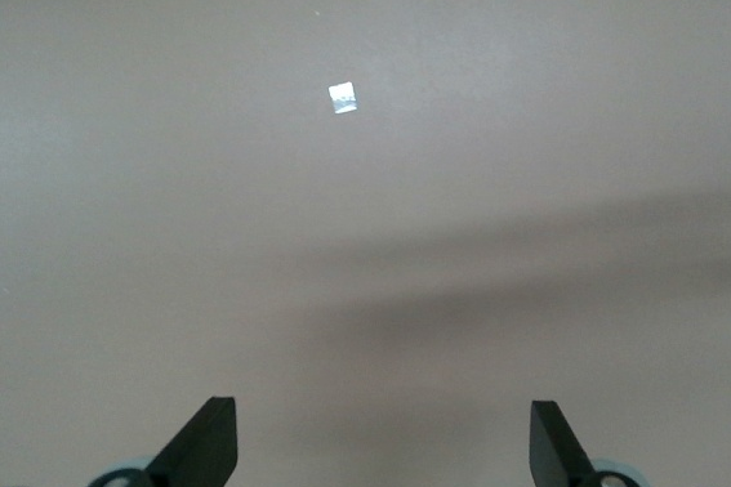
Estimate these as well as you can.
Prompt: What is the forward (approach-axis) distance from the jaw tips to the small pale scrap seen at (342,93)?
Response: Around 0.406 m

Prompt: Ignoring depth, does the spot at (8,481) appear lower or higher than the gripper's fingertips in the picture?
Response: Lower

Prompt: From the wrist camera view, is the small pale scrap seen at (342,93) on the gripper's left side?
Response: Yes

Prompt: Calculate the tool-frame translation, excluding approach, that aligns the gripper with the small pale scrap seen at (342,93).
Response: Left 0.073 m and up 0.169 m

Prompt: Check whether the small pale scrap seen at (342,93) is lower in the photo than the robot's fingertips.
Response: No

